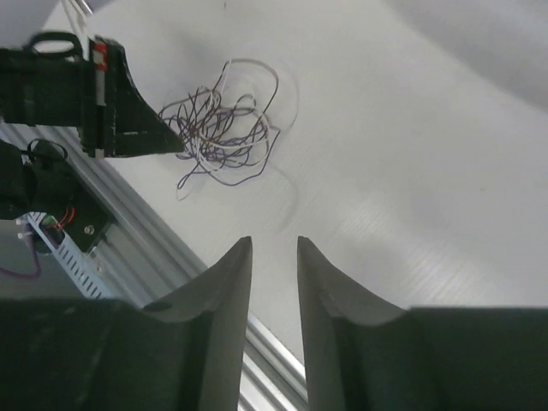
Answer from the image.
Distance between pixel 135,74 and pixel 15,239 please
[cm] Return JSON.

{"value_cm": 32.8}

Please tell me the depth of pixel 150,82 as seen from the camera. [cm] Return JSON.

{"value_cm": 45.5}

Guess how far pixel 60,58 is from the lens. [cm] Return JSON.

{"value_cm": 25.9}

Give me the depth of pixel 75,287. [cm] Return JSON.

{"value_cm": 47.4}

